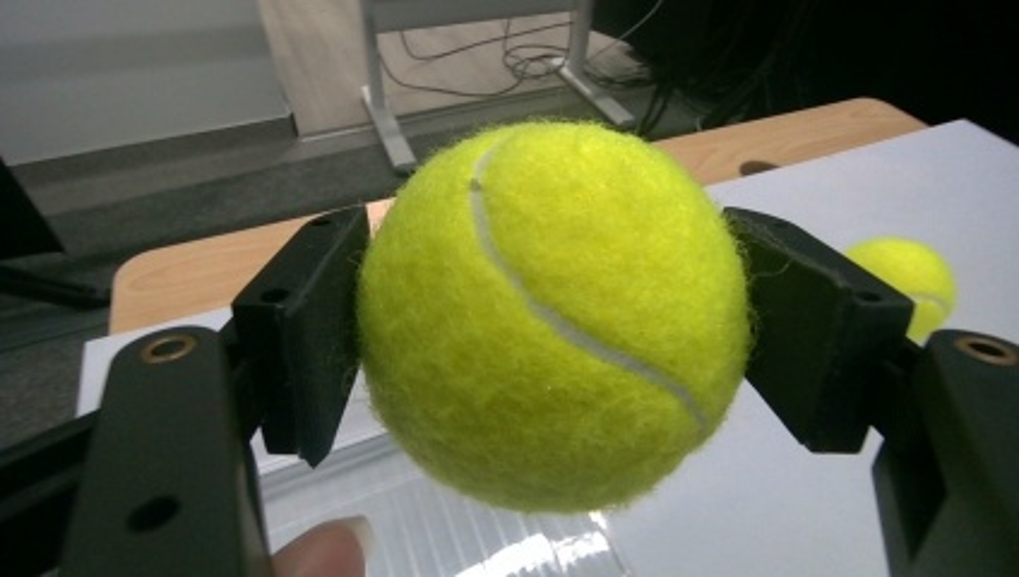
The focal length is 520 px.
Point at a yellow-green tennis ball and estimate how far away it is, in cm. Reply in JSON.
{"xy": [553, 320], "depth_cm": 7.4}
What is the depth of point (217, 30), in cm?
144.4
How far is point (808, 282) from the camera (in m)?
0.084
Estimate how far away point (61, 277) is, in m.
1.222
